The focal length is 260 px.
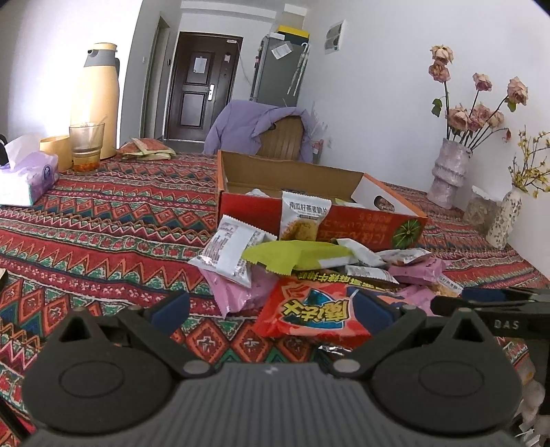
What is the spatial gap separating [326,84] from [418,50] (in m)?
1.261

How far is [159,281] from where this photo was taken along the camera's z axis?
0.232m

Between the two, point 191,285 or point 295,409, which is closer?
point 295,409

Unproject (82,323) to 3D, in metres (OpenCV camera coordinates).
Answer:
(-0.067, 0.033, 0.068)

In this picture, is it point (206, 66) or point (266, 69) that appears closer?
point (266, 69)

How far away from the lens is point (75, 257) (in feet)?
0.735

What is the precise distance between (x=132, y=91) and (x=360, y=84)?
242.0 cm

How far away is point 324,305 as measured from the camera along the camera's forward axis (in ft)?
0.655

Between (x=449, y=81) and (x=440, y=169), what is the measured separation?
0.482m

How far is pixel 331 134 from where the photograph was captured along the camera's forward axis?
6.519ft

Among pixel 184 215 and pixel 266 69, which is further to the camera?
pixel 266 69

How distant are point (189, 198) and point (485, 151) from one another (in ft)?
3.192

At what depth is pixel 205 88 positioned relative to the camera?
408.0 cm

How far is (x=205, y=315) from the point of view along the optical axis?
0.211m

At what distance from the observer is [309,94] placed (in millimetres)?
2518

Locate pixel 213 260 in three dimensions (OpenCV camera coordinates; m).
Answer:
(-0.052, 0.027, 0.223)

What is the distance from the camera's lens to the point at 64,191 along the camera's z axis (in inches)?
13.85
